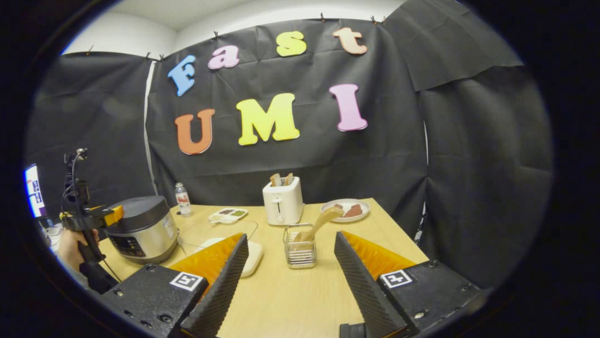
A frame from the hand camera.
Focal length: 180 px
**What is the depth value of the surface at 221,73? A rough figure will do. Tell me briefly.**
96 centimetres or so.

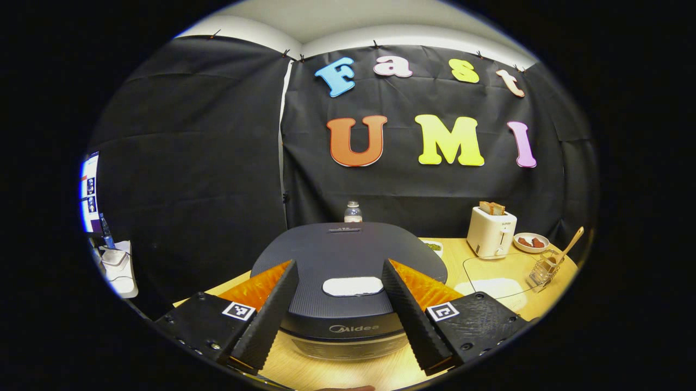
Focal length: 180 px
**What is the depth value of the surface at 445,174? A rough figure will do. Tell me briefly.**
69 centimetres or so.

